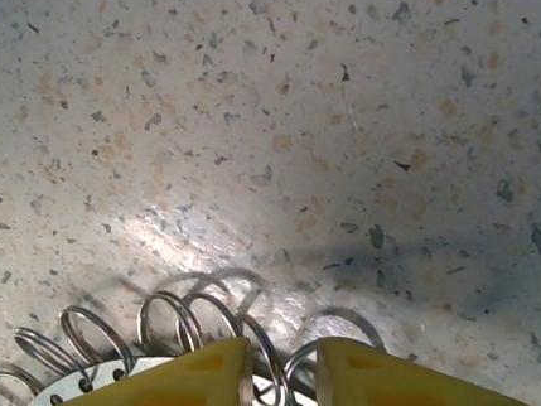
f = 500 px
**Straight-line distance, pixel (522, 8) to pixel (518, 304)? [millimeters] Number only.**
58

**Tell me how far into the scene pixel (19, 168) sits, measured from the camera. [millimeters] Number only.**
121

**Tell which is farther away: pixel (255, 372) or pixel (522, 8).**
pixel (255, 372)

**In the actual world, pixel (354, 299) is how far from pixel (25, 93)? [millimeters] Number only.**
89

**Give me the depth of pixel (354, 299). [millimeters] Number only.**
109

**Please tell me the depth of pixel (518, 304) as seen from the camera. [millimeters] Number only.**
101

